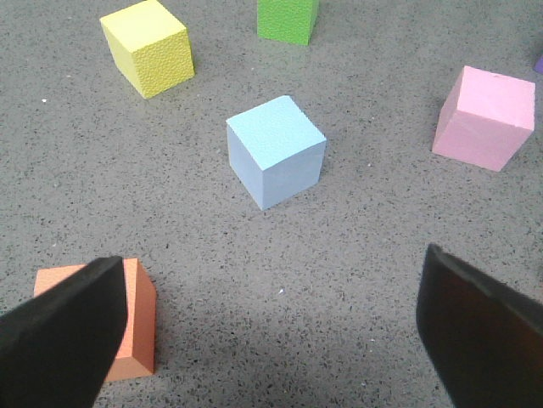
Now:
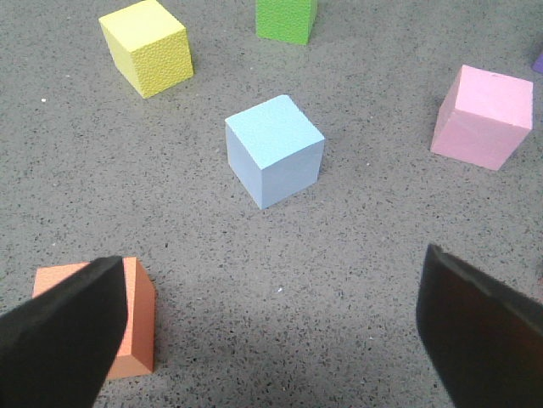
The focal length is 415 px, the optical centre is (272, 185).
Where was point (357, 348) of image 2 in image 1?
[359, 350]
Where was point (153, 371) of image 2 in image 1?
[154, 372]
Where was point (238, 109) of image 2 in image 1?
[239, 109]
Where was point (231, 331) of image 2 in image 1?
[232, 332]
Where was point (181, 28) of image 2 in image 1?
[183, 28]
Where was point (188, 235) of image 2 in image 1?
[189, 235]
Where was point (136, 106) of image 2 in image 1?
[136, 107]
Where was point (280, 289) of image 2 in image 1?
[281, 290]
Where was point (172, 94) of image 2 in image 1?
[173, 95]
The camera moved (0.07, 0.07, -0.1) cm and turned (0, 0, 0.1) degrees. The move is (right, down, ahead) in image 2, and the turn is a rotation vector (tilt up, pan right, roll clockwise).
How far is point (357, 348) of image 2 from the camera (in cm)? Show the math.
Match in image 1: (359, 350)
Lens distortion: small
Corrected for the turn = (359, 350) rotated by (0, 0, -0.1) degrees = (359, 350)
Parallax in x = 359 - 357 = 2 px, too small to triangulate
Depth ≈ 29.8 cm
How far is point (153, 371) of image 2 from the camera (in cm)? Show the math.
Match in image 1: (154, 372)
Lens distortion: small
Corrected for the turn = (154, 372) rotated by (0, 0, -0.1) degrees = (154, 372)
Parallax in x = 154 - 153 = 1 px, too small to triangulate
Depth ≈ 28.6 cm
